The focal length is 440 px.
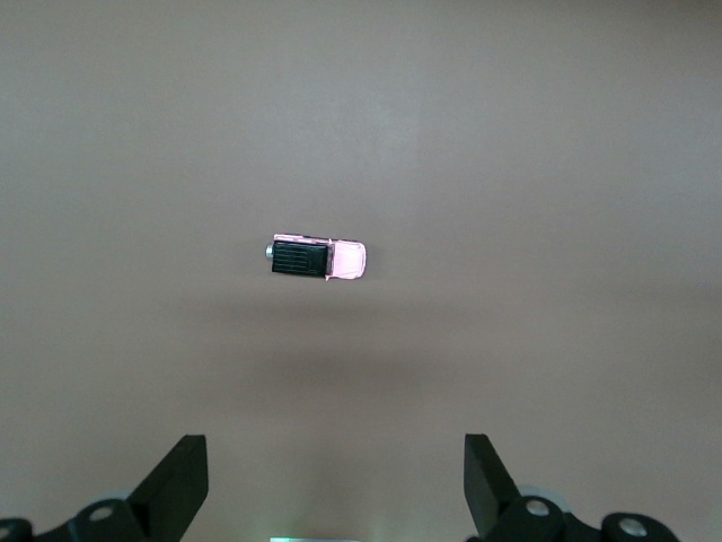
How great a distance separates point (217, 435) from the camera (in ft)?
2.151

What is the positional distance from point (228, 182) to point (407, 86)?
0.896 ft

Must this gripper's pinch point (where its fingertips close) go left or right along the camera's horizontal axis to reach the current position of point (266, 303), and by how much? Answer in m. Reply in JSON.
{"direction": "left", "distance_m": 0.129}

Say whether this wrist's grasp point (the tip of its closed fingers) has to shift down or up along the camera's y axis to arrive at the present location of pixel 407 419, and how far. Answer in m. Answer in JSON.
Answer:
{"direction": "down", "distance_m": 0.154}

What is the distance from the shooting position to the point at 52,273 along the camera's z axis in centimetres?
60.9

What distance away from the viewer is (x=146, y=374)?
0.637 meters

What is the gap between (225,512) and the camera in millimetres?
678

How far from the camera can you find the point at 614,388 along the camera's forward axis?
65.7cm

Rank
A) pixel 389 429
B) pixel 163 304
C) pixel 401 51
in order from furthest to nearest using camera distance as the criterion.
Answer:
pixel 389 429 > pixel 163 304 > pixel 401 51

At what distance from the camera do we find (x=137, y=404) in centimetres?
64.4

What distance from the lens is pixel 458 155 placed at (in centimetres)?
59.5

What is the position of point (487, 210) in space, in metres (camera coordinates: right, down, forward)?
(0.172, -0.091, 0.609)

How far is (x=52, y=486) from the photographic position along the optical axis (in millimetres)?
664

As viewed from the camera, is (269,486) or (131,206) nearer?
(131,206)

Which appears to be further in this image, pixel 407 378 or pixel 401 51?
pixel 407 378

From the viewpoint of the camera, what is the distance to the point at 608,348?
0.646m

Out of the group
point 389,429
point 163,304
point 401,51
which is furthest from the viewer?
point 389,429

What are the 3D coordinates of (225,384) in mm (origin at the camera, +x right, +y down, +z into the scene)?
(-205, 160, 643)

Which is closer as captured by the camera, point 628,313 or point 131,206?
point 131,206

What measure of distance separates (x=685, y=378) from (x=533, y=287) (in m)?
0.283

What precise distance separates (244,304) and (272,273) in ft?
0.199

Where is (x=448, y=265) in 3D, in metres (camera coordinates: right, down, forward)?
(0.119, -0.014, 0.621)

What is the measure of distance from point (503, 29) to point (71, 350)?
2.448 ft

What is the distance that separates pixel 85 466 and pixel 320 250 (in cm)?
49.9

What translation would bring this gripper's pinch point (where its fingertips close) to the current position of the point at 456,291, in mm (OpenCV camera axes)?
(142, -39, 463)

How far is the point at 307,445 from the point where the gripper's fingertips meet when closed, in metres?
0.540

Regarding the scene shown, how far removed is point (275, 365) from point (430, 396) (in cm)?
23.4
